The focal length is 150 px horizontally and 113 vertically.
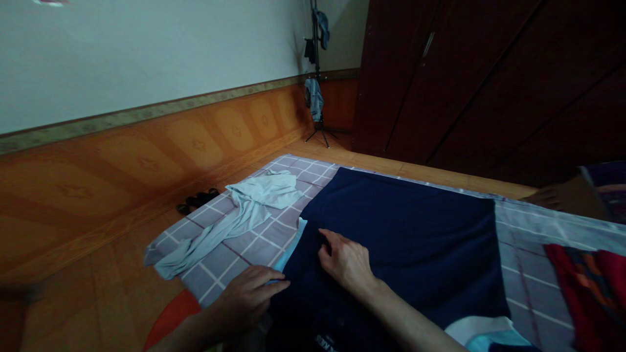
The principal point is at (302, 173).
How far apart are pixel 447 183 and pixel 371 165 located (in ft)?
2.009

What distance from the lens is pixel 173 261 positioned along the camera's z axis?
323 mm

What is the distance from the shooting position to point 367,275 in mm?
235

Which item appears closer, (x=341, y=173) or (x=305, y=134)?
(x=341, y=173)

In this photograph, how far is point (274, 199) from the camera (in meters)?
0.449

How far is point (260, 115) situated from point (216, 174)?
942mm

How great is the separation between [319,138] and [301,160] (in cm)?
158.8

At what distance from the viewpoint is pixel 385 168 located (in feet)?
4.795

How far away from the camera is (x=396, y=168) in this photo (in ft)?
4.867

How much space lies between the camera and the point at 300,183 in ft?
1.644

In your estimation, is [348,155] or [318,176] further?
[348,155]

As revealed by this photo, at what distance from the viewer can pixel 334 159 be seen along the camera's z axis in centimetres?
165.4

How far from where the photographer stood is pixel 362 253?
259mm

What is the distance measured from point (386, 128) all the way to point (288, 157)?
1152mm

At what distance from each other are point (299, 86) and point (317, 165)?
183.5cm

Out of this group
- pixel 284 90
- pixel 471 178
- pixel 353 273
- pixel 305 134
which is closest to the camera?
pixel 353 273

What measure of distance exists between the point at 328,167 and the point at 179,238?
50.7 centimetres

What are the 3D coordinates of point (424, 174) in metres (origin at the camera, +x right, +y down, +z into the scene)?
(1.099, 0.012, 1.379)

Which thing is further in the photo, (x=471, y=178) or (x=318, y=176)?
(x=471, y=178)

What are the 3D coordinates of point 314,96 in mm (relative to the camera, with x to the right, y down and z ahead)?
(114, -997, 1490)

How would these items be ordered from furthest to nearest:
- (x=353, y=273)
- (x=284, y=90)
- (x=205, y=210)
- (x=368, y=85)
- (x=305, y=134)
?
(x=305, y=134)
(x=284, y=90)
(x=368, y=85)
(x=205, y=210)
(x=353, y=273)

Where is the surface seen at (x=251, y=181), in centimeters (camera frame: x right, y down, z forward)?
(-16.4, 3.3, 48.6)

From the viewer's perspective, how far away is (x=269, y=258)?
1.065 ft
